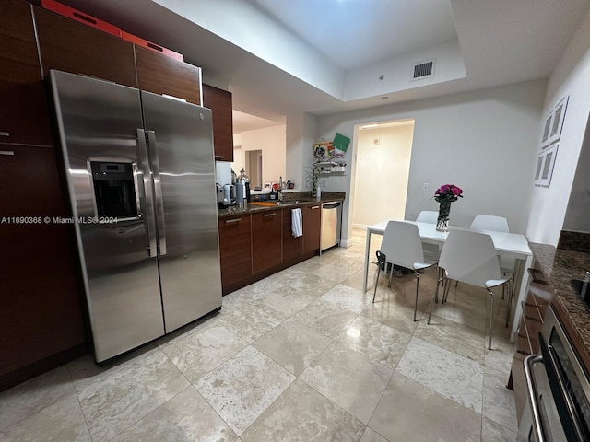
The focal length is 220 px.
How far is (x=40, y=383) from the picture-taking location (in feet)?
4.42

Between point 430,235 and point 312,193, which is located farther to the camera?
point 312,193

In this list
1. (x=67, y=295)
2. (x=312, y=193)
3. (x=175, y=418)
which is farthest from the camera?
(x=312, y=193)

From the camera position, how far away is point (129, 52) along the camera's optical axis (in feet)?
4.88

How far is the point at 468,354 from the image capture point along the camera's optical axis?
63.0 inches

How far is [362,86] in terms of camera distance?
304cm

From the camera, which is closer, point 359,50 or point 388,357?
point 388,357

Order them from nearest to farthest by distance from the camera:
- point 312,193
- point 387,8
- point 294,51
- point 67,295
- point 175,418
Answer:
point 175,418, point 67,295, point 387,8, point 294,51, point 312,193

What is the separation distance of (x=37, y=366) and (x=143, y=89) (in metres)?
1.90

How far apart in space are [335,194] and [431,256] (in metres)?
1.79

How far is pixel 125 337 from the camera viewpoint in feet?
4.89

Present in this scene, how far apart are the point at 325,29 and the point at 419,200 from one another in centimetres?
241

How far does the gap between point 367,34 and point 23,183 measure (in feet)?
9.95

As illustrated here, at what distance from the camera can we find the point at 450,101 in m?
2.86

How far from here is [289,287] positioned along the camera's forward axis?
8.39 feet

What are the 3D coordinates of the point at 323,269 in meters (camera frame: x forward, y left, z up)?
(3.09, -0.39, -0.66)

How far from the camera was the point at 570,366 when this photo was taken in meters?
0.62

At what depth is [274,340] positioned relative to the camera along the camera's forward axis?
5.65ft

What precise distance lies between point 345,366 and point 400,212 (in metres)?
4.24

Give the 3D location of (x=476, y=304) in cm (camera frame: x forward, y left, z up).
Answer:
(226, -182, -84)

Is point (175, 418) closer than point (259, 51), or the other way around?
point (175, 418)

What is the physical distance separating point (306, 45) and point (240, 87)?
89cm

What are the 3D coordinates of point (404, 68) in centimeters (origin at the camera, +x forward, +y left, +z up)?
(269, -131, 183)
